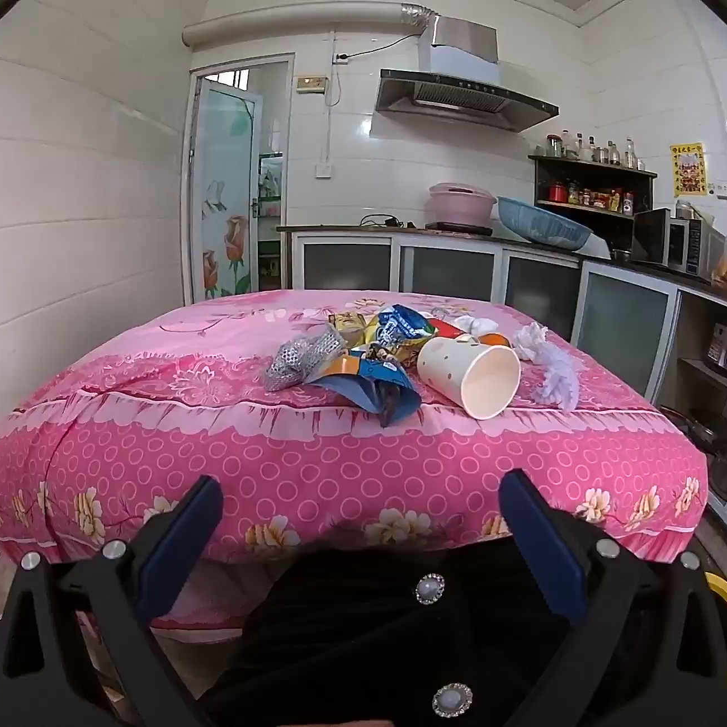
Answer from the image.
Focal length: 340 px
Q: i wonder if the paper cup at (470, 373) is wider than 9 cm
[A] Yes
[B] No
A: B
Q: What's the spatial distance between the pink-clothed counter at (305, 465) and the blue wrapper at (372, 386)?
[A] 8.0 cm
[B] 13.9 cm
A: A
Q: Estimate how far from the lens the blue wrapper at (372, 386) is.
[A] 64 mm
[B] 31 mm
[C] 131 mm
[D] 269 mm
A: D
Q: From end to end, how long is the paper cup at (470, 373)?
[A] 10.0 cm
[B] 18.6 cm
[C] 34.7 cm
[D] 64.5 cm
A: A
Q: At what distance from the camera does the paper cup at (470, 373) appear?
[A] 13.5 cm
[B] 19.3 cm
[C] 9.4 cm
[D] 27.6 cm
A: D
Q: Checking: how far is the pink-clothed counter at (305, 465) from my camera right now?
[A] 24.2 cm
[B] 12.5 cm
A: A
